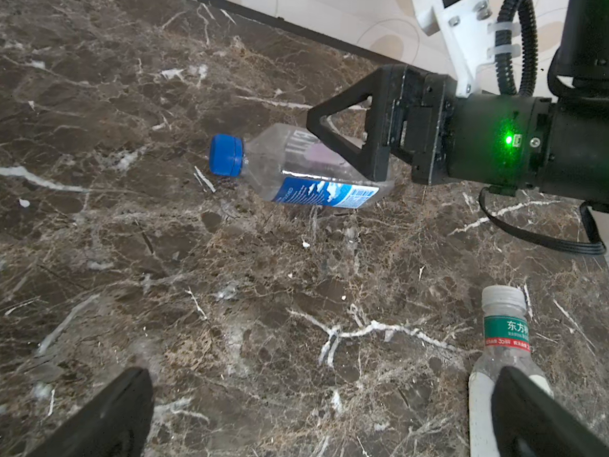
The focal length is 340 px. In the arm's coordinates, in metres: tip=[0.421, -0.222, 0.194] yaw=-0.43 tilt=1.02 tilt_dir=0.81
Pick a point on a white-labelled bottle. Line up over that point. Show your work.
White-labelled bottle: at (503, 343)
Where the gripper would land: (192, 387)
Gap right in the image ≈ 0.273 m
Gap up in the image ≈ 0.031 m
Image right, in the arm's axes = (cos(yaw), sin(yaw)) = (cos(-0.43), sin(-0.43)) = (0.909, -0.417)
Image up, in the arm's axes = (-sin(yaw), cos(yaw)) = (0.417, 0.909)
Move = gap right × image right + gap up × image up = 0.273 × (0.909, -0.417) + 0.031 × (0.417, 0.909) = (0.261, -0.086) m
New position = tip + move = (0.421, -0.222) + (0.261, -0.086) = (0.682, -0.308) m
Length of the move = √(0.261² + (-0.086)²) = 0.275 m
Already lined up (within 0.02 m)? 0.275 ≥ 0.02, so no
